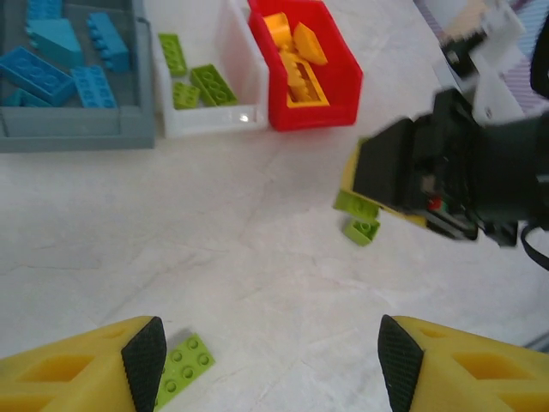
Query: Which way must the grey-blue container at (78, 130) move to reach the white container at (215, 123), left or right?
A: left
B: right
Result: B
Query: In the frame, are the jaws right or left of the red container at (319, 102)?
A: right
B: left
Result: B
Query: Does sliding the grey-blue container at (78, 130) across to the red container at (319, 102) bring it closer to the camera or take it farther from the camera?
A: farther
B: closer
Result: A
Query: Does the flat green lego at (182, 368) have to move left or right to be centred horizontally in the picture?
A: right
B: left
Result: A
Query: Camera-relative depth: does the red container at (319, 102) move closer or farther to get to the flat green lego at (182, 368)?
A: farther
B: closer
Result: B
Query: Does forward motion of 6 inches put the gripper's fingertips on the far side of the point level with the white container at (215, 123)?
A: No
B: Yes
Result: A
